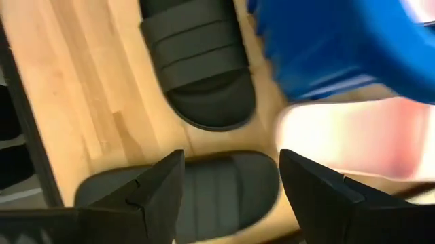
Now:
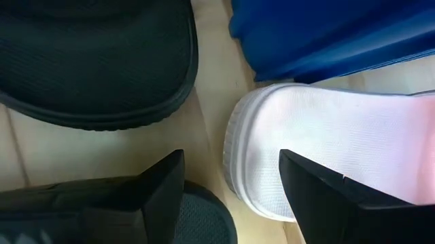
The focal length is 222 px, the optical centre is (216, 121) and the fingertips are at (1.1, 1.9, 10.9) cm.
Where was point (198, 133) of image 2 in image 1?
[259, 129]
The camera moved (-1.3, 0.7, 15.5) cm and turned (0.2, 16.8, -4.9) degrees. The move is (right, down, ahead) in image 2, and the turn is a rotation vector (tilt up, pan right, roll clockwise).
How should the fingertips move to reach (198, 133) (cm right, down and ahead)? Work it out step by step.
Same point in image 1: (259, 129)
Lens distortion: small
With the camera's turn undone = (259, 129) rotated by (-0.2, -16.8, 4.9) degrees = (193, 130)
Shift in x = 193 − 198 = -5 px, too small to triangulate
Estimated depth ≈ 13.5 cm
Right of the camera = (x − centre x) × depth ÷ focal length = (198 − 216) × 13.5 ÷ 222 = -1.1 cm
Down from the camera = (y − centre y) × depth ÷ focal length = (133 − 121) × 13.5 ÷ 222 = 0.7 cm
Offset = (right, down, depth) − fingertips = (-1.1, 0.7, 13.5) − (1.1, 1.9, 10.9) = (-2.2, -1.2, 2.6) cm
Is that point where the fingertips would close? no
